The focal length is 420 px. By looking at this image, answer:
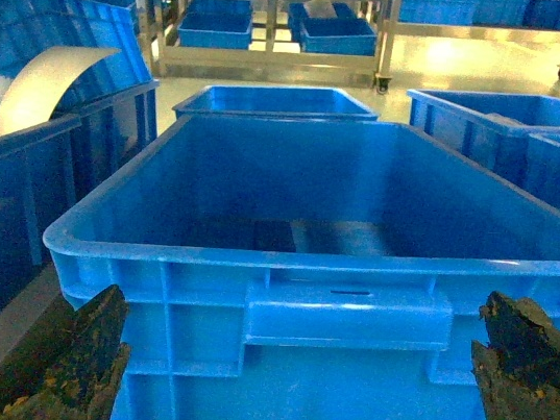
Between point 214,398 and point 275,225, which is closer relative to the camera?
point 214,398

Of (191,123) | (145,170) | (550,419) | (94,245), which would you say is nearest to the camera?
(550,419)

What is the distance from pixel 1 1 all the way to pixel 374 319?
62.9 cm

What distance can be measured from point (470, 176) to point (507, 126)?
0.882 ft

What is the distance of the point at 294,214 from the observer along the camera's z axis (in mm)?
642

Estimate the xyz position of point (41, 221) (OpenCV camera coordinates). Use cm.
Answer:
(-27.8, 1.4, 48.4)

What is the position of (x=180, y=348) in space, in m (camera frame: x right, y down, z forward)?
(-0.054, 0.076, 0.227)

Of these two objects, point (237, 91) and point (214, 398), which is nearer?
point (214, 398)

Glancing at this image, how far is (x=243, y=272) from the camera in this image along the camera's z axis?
206mm

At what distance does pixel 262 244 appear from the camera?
0.574 meters

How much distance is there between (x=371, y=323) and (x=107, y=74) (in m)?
0.678

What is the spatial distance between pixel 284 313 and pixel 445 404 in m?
0.123

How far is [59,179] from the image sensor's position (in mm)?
529

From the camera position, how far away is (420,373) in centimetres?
23.7

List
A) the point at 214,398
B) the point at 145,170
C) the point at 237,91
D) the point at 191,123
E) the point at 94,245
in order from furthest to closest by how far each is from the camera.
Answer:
the point at 237,91 → the point at 191,123 → the point at 145,170 → the point at 214,398 → the point at 94,245

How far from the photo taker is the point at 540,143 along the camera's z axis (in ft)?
1.807

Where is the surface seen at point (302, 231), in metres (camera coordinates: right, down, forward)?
(0.033, 0.032, 0.611)

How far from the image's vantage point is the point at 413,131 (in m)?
0.549

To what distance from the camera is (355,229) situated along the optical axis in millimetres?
620

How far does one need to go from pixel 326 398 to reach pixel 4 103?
1.735ft

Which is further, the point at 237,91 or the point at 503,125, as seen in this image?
the point at 237,91

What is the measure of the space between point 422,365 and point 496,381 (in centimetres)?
15.4

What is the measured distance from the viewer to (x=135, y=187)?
330 millimetres
